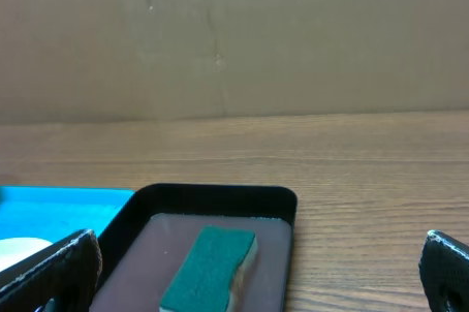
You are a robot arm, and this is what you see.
State whether the sponge at 207,282 appears left or right of the gripper.
left
wrist cam says up or down from the tool axis for the sponge at 207,282?
down
Along the approach direction, how far is the sponge at 207,282 past the fingertips? Measure in inches.
4.8 inches
